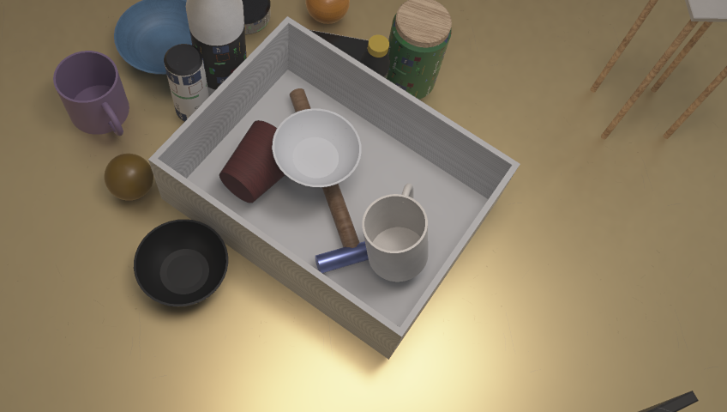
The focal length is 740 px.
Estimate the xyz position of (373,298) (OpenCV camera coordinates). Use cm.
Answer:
(1.4, 13.0, 104.6)

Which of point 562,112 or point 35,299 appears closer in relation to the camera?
point 35,299

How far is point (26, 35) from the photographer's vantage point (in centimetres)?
117.2

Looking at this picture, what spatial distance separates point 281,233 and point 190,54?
280mm

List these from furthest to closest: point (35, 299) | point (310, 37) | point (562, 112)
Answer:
1. point (562, 112)
2. point (310, 37)
3. point (35, 299)

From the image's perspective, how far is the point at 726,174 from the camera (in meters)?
1.195

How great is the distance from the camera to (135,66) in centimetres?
112.6

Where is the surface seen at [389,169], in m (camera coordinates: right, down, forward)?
(0.040, -0.056, 1.134)

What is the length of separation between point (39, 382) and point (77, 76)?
0.444m

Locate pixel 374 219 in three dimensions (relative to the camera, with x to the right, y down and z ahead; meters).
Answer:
(0.014, 0.018, 1.003)

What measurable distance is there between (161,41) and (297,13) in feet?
0.743

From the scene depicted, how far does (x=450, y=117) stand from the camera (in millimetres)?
1188

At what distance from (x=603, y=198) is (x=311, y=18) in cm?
55.6

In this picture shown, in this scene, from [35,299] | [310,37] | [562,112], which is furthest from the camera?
[562,112]

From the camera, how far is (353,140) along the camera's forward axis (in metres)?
1.039

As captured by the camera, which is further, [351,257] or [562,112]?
[562,112]

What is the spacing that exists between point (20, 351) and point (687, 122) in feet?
3.505

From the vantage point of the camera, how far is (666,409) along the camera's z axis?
0.527 metres

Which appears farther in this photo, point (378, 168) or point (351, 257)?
point (378, 168)

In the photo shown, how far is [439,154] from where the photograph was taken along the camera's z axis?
3.654ft

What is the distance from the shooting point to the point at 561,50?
126.7cm

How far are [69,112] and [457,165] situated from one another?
569 mm

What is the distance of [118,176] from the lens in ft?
3.344
